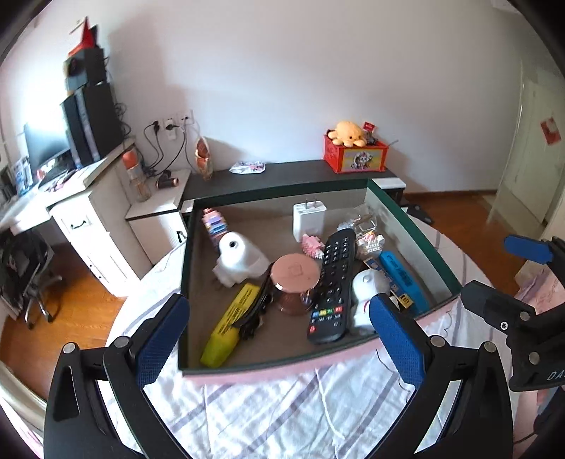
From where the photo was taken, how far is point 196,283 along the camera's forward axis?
0.741 feet

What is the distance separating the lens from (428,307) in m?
0.195

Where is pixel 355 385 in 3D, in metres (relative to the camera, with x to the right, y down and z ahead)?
(0.074, 0.145, 0.159)

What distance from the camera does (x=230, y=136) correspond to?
1.105m

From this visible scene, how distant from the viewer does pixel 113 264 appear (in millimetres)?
840

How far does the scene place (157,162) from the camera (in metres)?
1.090

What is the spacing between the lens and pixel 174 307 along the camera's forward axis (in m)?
0.092

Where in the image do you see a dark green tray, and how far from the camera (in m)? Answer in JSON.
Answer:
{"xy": [420, 233], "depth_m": 0.228}

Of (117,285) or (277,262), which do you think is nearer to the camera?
(277,262)

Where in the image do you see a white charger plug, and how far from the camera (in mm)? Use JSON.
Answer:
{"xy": [309, 221], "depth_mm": 279}

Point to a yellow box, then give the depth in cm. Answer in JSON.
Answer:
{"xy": [231, 325], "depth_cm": 19.8}

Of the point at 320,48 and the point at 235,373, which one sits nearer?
the point at 235,373

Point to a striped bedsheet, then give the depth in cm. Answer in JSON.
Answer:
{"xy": [268, 417], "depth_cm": 14.2}

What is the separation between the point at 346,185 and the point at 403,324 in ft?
0.935

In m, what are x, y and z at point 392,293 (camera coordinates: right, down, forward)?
(0.127, 0.068, 0.210)

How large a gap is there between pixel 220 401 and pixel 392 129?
1.587m

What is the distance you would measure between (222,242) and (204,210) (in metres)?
0.071

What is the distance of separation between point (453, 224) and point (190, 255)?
197.3 cm

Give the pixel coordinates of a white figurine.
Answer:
(366,300)

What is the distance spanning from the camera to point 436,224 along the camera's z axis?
1.404 meters

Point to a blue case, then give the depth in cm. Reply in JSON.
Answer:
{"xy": [404, 279], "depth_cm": 22.6}

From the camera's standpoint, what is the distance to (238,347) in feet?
0.635

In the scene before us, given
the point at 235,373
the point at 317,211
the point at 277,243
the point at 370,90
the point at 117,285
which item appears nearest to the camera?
the point at 235,373
